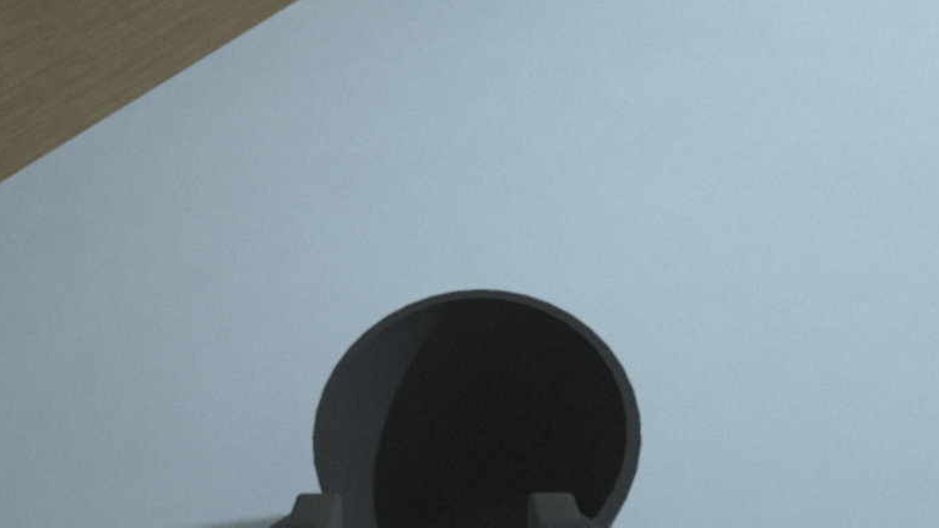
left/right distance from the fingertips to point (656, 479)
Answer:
right 77 millimeters
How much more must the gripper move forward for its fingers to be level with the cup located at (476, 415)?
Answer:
approximately 93 millimeters
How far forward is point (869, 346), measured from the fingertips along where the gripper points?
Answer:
approximately 147 millimeters
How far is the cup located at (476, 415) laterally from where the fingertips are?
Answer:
right 13 millimeters
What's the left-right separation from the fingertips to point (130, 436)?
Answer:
left 123 millimeters
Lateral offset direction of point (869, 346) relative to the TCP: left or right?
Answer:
right
